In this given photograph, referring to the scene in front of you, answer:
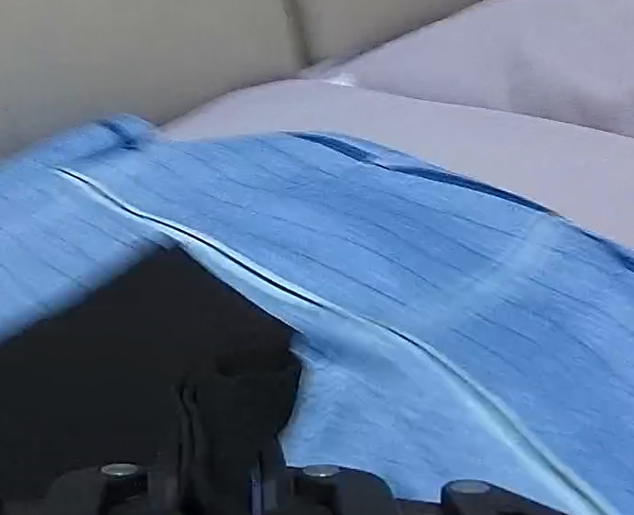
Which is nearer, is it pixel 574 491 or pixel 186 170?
pixel 574 491

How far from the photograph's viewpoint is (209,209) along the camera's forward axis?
29.8 centimetres

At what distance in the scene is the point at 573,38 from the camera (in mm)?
545

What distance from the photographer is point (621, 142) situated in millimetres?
364

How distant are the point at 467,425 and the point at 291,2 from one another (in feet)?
1.805

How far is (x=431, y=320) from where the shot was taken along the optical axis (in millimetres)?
217

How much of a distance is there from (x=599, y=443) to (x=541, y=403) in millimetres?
21

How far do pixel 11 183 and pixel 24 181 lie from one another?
1.2 cm

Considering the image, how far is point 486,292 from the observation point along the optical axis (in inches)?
9.07

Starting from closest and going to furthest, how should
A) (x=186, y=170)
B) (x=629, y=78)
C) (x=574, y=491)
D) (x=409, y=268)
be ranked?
1. (x=574, y=491)
2. (x=409, y=268)
3. (x=186, y=170)
4. (x=629, y=78)

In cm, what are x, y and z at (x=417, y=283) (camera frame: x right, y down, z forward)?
(3.5, 0.9, 23.5)

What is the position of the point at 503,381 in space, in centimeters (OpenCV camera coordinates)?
(5.5, 3.6, 19.4)

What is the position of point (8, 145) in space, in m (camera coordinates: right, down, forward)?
(-0.229, -0.086, 0.470)

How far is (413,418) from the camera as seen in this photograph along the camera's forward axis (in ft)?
0.599

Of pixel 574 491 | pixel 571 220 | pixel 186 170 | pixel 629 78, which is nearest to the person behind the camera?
pixel 574 491

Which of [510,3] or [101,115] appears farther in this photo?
[510,3]

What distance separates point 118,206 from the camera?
0.317 meters

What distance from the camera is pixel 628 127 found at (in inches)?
16.92

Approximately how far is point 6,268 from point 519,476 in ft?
0.754

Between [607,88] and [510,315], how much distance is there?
0.312 m

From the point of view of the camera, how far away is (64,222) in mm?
313

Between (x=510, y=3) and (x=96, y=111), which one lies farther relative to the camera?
(x=510, y=3)

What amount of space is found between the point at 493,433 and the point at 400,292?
0.068 meters
